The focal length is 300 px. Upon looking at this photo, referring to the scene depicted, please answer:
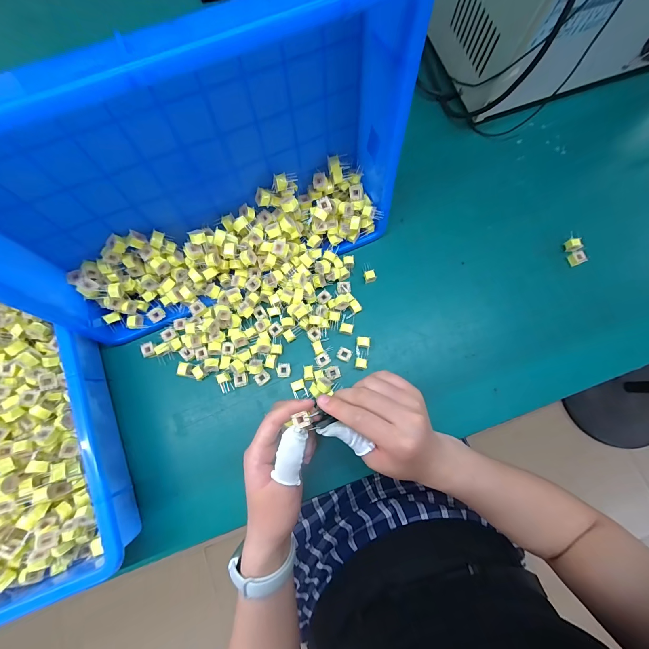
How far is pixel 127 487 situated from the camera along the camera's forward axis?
0.315m

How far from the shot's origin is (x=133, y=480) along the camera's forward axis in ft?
1.079

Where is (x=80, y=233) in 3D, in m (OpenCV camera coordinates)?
(-0.234, -0.087, 0.284)

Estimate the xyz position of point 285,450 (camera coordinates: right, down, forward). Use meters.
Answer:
(-0.035, 0.115, 0.269)

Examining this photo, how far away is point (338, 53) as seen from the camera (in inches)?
9.44

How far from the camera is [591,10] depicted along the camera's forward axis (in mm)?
323

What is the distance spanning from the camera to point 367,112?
0.930 ft

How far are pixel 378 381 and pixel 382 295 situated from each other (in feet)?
0.448

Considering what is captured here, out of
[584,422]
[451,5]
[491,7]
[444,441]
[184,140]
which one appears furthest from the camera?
[584,422]

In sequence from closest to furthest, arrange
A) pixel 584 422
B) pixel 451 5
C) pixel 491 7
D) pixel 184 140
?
pixel 184 140, pixel 491 7, pixel 451 5, pixel 584 422

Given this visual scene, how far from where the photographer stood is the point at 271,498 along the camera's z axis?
0.264 metres

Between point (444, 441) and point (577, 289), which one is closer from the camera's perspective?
point (444, 441)

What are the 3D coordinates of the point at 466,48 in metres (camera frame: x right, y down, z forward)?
(0.192, -0.374, 0.401)

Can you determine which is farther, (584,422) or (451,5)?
(584,422)

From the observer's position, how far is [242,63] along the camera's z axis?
219mm

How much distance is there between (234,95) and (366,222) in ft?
0.602

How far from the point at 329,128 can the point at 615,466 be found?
1.384 m

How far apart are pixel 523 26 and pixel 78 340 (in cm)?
58.3

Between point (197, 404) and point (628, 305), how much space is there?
0.554 m

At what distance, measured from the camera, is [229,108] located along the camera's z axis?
0.242m

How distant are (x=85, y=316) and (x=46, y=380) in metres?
0.073

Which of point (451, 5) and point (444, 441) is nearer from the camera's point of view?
point (444, 441)

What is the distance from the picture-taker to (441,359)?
1.194 feet
